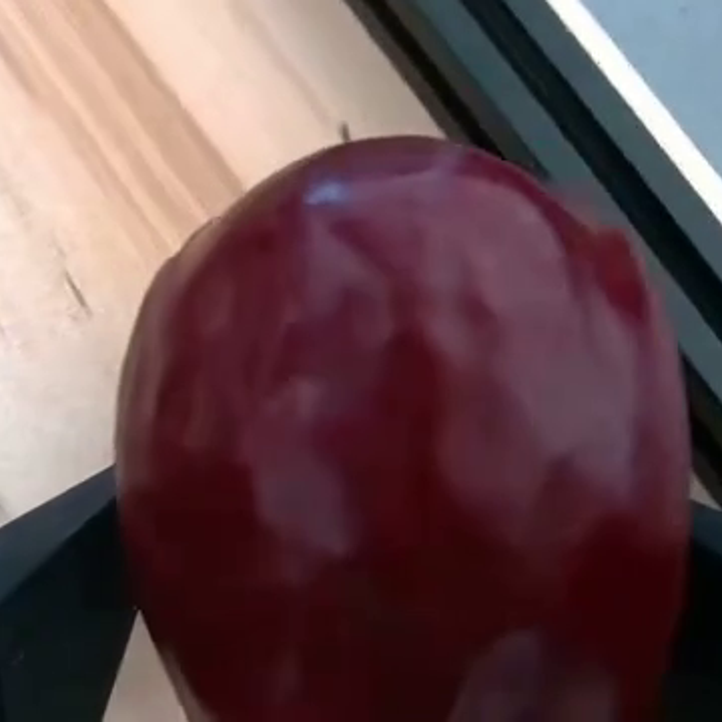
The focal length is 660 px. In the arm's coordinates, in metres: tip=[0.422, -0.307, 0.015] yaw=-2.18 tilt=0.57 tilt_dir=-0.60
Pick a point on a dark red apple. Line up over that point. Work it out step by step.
Dark red apple: at (400, 434)
Where the gripper would land: (368, 474)
Gap right in the picture ~ -0.002 m
Gap up in the picture ~ 0.001 m
Picture right, in the arm's axes = (cos(yaw), sin(yaw)) = (cos(-2.18), sin(-2.18)) = (-0.572, -0.820)
Picture up, in the arm's axes = (-sin(yaw), cos(yaw)) = (0.820, -0.572)
Move = gap right * picture right + gap up * picture up = -0.002 * (-0.572, -0.820) + 0.001 * (0.820, -0.572) = (0.002, 0.001) m
Target = tip + move = (0.422, -0.307) + (0.002, 0.001) = (0.424, -0.306) m
Length of the move = sqrt(0.002**2 + 0.001**2) = 0.002 m
Lined up already (within 0.02 m)? 0.002 < 0.02, so yes
